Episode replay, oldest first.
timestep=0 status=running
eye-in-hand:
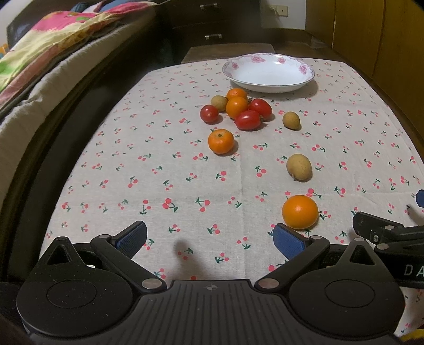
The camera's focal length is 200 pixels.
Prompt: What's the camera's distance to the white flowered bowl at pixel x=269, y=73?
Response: 37.6 centimeters.

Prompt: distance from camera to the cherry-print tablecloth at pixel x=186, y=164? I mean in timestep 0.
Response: 25.2 centimeters.

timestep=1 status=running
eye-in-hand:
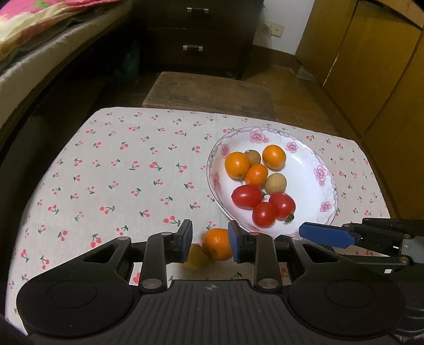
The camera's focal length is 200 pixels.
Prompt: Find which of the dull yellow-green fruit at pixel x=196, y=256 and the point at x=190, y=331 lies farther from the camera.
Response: The dull yellow-green fruit at pixel x=196, y=256.

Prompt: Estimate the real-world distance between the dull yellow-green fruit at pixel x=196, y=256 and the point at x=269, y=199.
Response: 11.1 centimeters.

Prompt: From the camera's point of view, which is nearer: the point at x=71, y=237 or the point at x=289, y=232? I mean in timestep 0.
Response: The point at x=289, y=232.

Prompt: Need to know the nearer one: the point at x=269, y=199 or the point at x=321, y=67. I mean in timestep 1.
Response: The point at x=269, y=199.

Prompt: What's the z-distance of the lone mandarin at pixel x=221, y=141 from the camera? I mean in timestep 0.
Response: 24.1 centimeters.

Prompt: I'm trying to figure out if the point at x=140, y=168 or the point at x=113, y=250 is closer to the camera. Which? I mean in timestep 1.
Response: The point at x=113, y=250.

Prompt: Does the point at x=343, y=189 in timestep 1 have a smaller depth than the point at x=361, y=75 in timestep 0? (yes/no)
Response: Yes.

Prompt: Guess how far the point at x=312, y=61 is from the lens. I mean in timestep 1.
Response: 95.0 centimeters.

